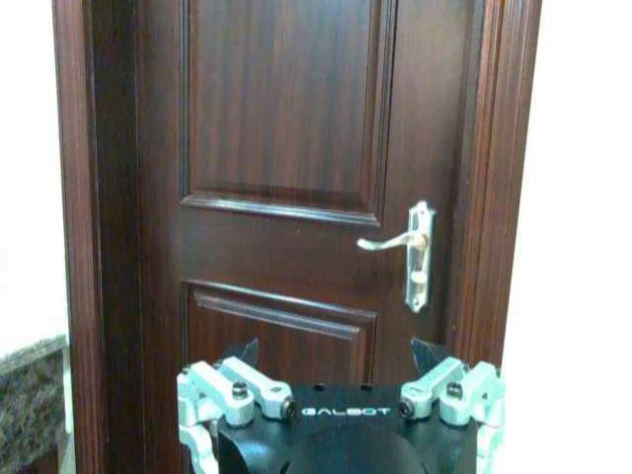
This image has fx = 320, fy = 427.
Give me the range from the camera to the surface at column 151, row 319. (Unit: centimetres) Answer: 77.3
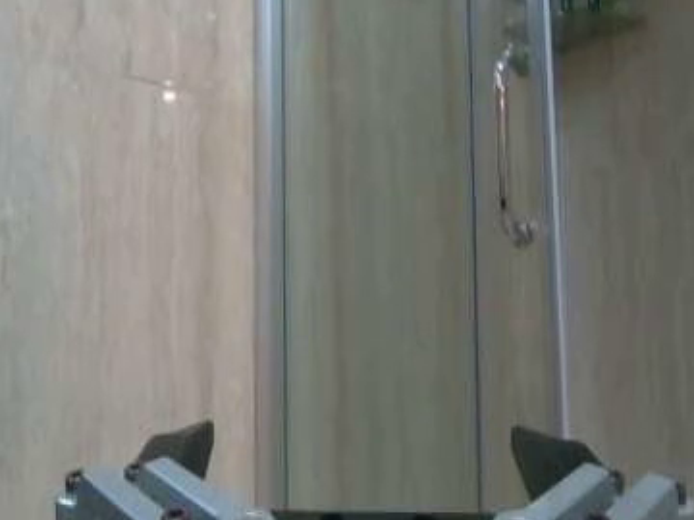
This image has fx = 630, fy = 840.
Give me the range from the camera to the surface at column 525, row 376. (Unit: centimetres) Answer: 66.2
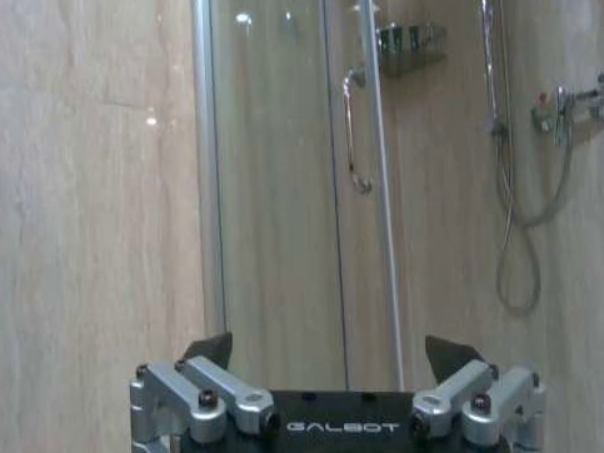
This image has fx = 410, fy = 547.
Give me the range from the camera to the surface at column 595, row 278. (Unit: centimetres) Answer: 110.6
